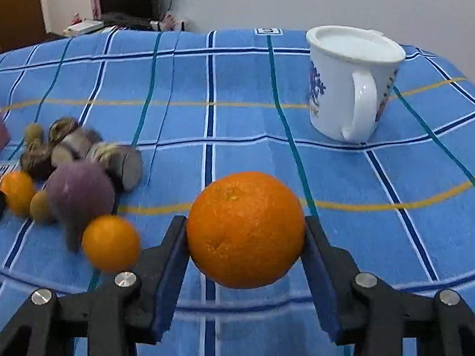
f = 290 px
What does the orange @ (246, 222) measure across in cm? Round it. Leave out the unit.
4
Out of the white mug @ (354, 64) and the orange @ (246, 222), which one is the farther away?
white mug
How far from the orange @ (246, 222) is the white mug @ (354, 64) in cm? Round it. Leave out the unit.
19
